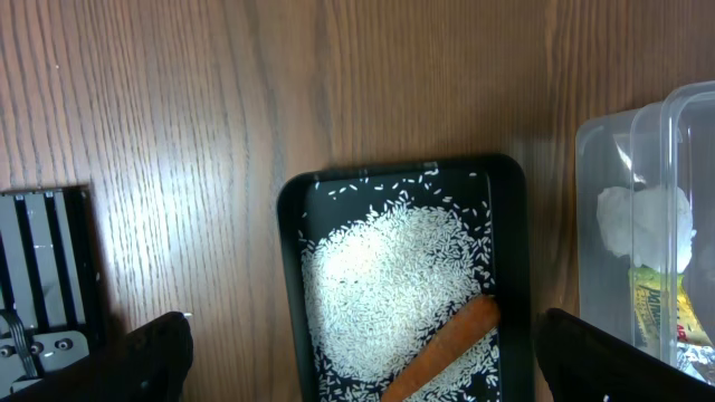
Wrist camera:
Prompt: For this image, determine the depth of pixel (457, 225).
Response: 31.3 centimetres

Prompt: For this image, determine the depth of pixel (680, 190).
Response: 30.2 centimetres

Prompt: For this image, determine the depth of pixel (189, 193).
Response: 28.8 centimetres

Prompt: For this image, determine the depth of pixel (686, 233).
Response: 30.8 centimetres

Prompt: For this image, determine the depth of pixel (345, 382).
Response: 31.7 centimetres

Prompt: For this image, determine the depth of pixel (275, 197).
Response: 29.6 centimetres

